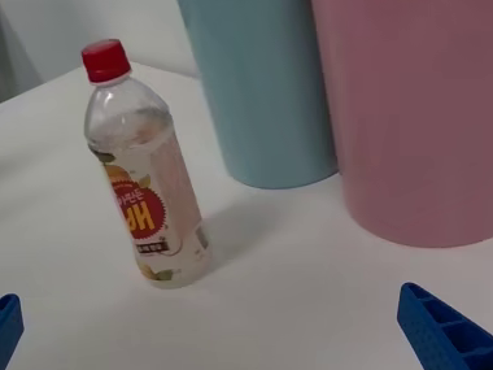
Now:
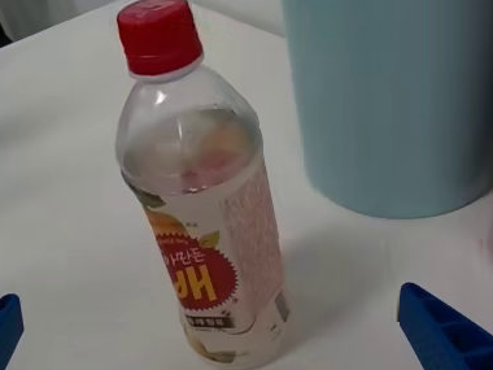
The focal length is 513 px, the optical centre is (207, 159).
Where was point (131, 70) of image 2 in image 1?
[91, 81]
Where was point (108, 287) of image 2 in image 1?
[84, 256]
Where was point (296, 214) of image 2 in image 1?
[217, 195]
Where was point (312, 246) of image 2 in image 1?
[227, 212]
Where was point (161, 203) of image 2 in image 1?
[113, 158]
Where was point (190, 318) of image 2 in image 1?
[139, 247]
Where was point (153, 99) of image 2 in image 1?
[105, 97]
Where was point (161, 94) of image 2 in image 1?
[109, 93]
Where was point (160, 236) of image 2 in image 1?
[114, 183]
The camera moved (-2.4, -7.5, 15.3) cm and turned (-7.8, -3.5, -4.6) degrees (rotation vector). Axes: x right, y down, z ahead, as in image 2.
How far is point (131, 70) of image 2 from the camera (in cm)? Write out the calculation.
Match in image 1: (91, 81)
Lens distortion: small
Corrected for the turn = (91, 81) rotated by (7.8, 3.5, 4.6) degrees = (130, 1)
Parallax in y = 1 − 70 = -69 px
Pixels from centre = 1 − 159 = -158 px
Depth = (focal length × move down − pixels from centre × move ahead) / parallax = (513 × (-7.5) − (-158) × 15.3) / (-69) = (-3847.5 − (-2417.4)) / (-69) = -1430.1 / (-69) = 20.7 cm
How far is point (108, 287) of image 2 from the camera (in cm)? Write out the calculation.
Match in image 1: (84, 256)
Lens distortion: small
Corrected for the turn = (84, 256) rotated by (7.8, 3.5, 4.6) degrees = (114, 176)
Parallax in y = 176 − 287 = -111 px
Pixels from centre = 176 − 159 = 17 px
Depth = (focal length × move down − pixels from centre × move ahead) / parallax = (513 × (-7.5) − 17 × 15.3) / (-111) = (-3847.5 − 260.1) / (-111) = -4107.6 / (-111) = 37.0 cm
